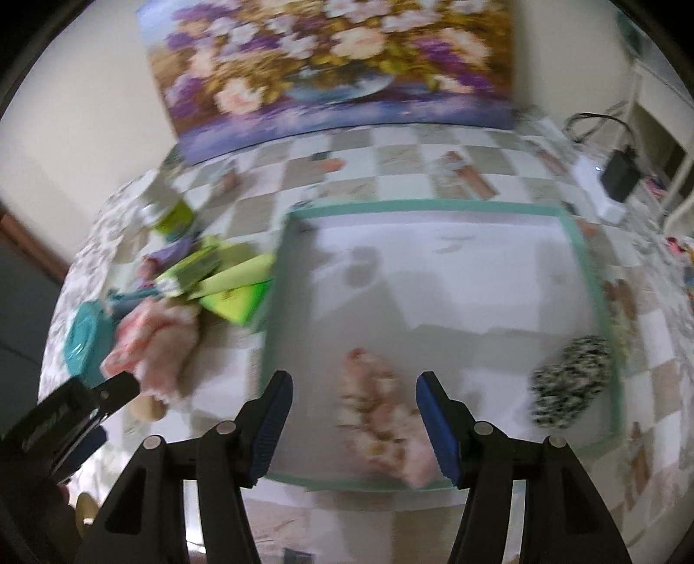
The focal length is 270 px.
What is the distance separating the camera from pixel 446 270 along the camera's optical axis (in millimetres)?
226

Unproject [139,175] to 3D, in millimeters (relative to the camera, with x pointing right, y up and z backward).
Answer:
(-560, 344, -471)

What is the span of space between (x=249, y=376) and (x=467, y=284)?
207mm

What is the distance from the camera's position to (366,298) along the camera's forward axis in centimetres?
22.6

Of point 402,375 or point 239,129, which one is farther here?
point 239,129

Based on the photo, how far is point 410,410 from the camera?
0.16 meters

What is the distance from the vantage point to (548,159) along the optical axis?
27.9 cm

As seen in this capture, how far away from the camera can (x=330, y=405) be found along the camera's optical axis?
194 mm

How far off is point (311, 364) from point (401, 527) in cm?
15.0

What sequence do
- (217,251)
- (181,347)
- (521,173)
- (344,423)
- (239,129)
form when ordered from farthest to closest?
(239,129)
(521,173)
(217,251)
(181,347)
(344,423)

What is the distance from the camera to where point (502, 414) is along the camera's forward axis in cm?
17.0

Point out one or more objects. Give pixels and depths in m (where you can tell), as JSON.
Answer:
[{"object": "flower painting", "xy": [330, 65]}, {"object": "white tray", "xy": [434, 204], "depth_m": 0.232}, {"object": "pink floral cloth", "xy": [382, 417], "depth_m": 0.160}, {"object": "leopard-print scrunchie", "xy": [573, 382], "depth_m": 0.137}]

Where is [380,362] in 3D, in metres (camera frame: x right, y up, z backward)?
(0.020, -0.040, -0.186)

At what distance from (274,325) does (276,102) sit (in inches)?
14.27

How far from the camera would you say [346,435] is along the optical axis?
0.18 m

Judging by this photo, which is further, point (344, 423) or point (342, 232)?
point (342, 232)

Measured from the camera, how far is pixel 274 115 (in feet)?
1.11

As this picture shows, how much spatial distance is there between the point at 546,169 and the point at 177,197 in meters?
0.50
